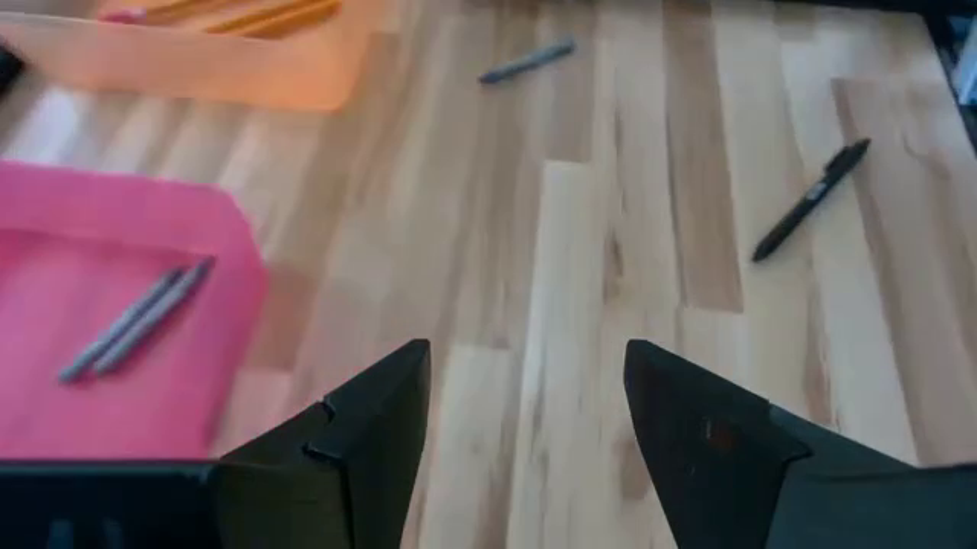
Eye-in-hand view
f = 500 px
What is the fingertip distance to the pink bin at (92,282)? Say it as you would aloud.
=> Thirty-three centimetres.
